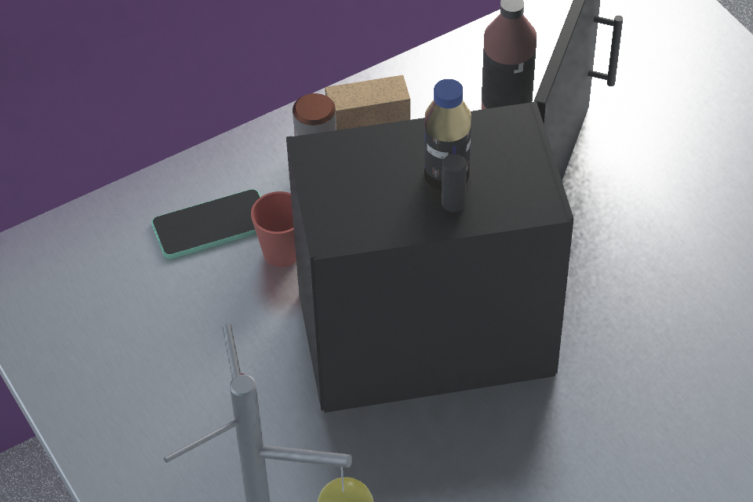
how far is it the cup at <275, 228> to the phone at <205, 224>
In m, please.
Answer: approximately 0.09 m
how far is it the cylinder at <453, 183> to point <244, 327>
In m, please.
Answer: approximately 0.42 m
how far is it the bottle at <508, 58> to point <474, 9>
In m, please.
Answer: approximately 0.68 m
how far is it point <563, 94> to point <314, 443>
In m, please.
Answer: approximately 0.50 m
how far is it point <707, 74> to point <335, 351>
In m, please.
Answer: approximately 0.73 m
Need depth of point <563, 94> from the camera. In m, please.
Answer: approximately 2.15 m
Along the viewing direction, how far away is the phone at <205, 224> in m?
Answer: approximately 2.29 m
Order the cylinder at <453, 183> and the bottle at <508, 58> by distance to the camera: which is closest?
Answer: the cylinder
